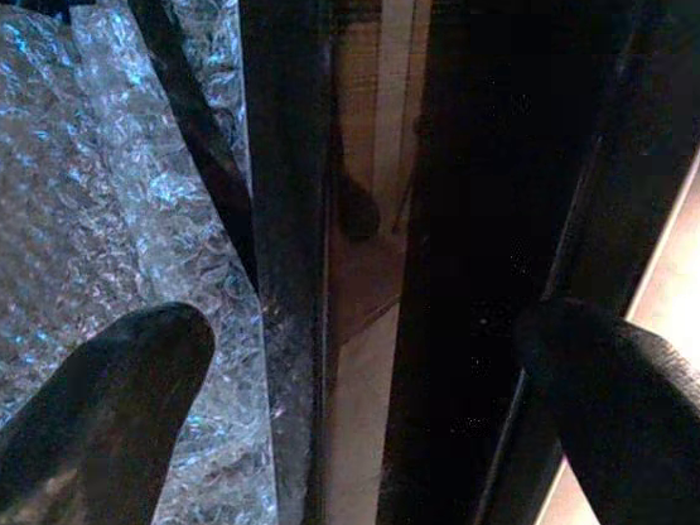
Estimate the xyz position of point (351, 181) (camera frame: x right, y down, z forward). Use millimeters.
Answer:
(0, -15, 92)

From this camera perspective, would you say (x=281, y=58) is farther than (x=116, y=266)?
No

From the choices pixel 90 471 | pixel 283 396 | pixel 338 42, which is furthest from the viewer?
pixel 283 396

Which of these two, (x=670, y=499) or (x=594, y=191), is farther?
(x=594, y=191)

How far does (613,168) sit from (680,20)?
25 millimetres

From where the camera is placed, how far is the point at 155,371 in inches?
2.98

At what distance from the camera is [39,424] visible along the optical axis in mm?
60

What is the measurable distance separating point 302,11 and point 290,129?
0.02 meters

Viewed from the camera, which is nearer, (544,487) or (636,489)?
(636,489)

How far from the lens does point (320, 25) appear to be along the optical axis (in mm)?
79

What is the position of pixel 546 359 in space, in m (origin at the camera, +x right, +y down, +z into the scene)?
(0.035, 0.017, 0.090)

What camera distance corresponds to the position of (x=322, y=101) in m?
0.08

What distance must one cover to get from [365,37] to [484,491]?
0.12 m

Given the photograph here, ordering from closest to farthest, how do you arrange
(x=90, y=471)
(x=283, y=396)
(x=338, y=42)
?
(x=90, y=471), (x=338, y=42), (x=283, y=396)

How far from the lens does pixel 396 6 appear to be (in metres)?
0.08

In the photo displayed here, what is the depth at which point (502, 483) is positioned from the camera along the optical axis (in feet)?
0.43

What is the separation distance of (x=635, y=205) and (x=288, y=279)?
6.7 centimetres

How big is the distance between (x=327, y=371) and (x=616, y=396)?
2.40 inches

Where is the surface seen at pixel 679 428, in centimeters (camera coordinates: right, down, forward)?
(4.1, 2.1, 6.3)

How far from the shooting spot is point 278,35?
0.08 meters

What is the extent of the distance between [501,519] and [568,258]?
7.9 centimetres

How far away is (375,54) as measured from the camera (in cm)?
8.2

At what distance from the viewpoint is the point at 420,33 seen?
8.3 cm
